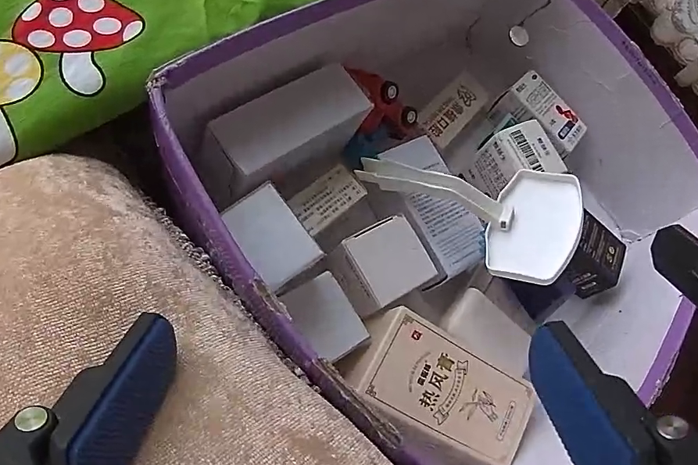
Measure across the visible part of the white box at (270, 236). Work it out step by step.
True span ≈ 3.9 cm
Endpoints: (242, 199), (299, 274)
Apparent span = √((299 - 242)² + (274 - 199)²) = 94 px
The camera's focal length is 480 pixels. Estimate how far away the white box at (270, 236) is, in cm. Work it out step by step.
Distance = focal length × true span / apparent span = 480 × 3.9 / 94 = 19.9 cm
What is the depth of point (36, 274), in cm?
10.1
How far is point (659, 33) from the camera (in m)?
1.346
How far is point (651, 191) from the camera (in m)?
0.333
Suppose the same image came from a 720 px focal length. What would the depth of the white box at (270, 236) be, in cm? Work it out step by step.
Distance = focal length × true span / apparent span = 720 × 3.9 / 94 = 29.9 cm
